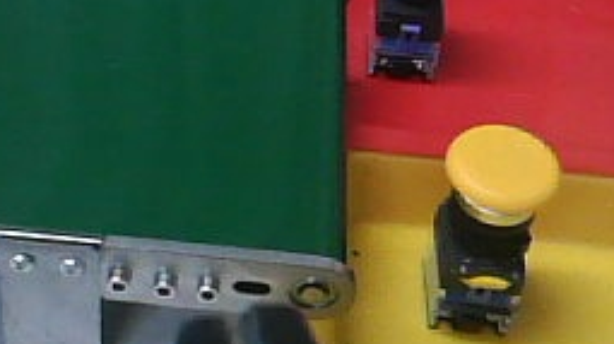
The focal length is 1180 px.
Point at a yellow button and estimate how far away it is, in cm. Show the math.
Pixel: (504, 169)
Edge pixels: (445, 156), (557, 184)
Apparent size = √((557 - 445)² + (184 - 156)²) = 115 px
Physical size ≈ 3.7 cm
Depth = focal length · physical size / apparent size = 1180 · 3.7 / 115 = 38.0 cm
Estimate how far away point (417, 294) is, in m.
0.445
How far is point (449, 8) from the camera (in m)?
0.569
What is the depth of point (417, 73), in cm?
52.7
